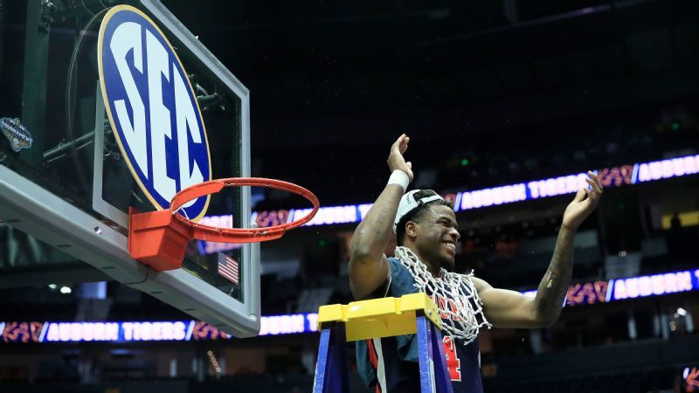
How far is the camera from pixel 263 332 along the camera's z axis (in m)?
24.9

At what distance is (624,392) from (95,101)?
17.7 m

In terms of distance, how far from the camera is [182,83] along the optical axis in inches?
204

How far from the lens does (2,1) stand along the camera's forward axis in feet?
13.1

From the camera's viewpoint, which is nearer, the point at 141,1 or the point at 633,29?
the point at 141,1

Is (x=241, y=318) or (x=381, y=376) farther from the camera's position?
(x=241, y=318)

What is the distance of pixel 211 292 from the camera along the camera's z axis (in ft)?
16.5

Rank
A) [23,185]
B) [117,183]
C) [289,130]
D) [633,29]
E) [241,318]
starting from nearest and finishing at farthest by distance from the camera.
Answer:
[23,185]
[117,183]
[241,318]
[633,29]
[289,130]

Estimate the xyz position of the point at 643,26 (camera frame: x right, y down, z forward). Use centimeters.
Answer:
(771, -446, 2364)

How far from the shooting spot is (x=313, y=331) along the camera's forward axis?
24.1 metres

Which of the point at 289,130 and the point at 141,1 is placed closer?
the point at 141,1

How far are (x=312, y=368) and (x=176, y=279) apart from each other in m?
20.9

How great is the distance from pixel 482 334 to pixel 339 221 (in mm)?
5673

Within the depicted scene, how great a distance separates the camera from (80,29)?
445cm

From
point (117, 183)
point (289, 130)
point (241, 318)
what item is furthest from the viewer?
point (289, 130)

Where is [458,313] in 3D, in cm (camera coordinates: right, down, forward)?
(51, 54, 419)

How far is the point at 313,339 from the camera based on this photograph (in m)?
25.7

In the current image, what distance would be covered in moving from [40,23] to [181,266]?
4.50ft

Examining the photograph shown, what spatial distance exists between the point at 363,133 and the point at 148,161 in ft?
79.0

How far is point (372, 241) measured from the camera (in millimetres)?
3598

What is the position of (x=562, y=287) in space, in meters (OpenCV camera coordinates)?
(0.99, 0.43, 4.21)

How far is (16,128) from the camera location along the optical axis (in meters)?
3.71

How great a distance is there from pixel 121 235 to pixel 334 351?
1342mm
